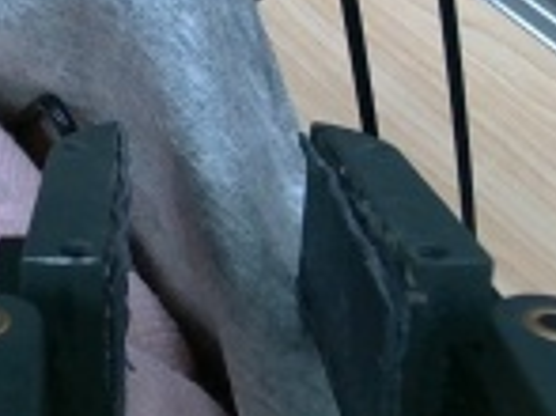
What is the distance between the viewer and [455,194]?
349 millimetres

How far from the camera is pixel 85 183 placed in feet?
0.28

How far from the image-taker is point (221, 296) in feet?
0.37

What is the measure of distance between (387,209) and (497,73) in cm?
31.3

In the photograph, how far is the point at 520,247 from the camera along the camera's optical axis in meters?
0.34

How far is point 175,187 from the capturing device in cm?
11.5

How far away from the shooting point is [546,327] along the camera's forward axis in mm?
75

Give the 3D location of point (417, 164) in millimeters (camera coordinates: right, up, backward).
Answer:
(56, 19, -353)

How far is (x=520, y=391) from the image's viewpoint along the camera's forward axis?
2.68 inches

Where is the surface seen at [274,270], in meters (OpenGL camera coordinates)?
(-0.001, -0.008, -0.111)

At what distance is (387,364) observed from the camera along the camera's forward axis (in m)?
0.08

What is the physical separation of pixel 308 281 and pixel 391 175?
0.062ft

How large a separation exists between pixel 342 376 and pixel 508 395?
2.5cm

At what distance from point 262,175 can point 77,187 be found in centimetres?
3.6

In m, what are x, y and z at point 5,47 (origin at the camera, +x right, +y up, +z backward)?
(-0.045, 0.026, -0.129)

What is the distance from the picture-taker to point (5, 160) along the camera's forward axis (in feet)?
0.39
